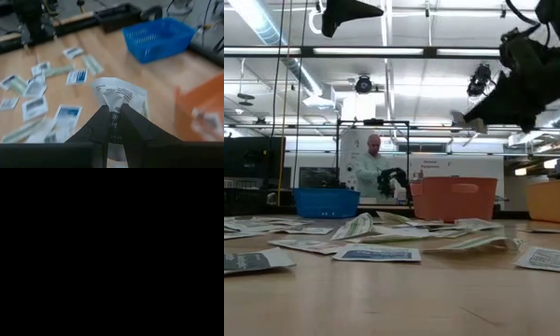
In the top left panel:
the orange bin @ (220, 112) camera depth ... 273 millimetres
spatial distance the orange bin @ (220, 112) to the single crumpled white packet @ (117, 95) ... 247 millimetres
the single crumpled white packet @ (117, 95) z distance from camera ... 110 millimetres
point (203, 115) depth (from camera) ... 270 millimetres
point (47, 84) distance from point (32, 62) ... 130 millimetres
point (59, 75) range from camera ... 390 millimetres
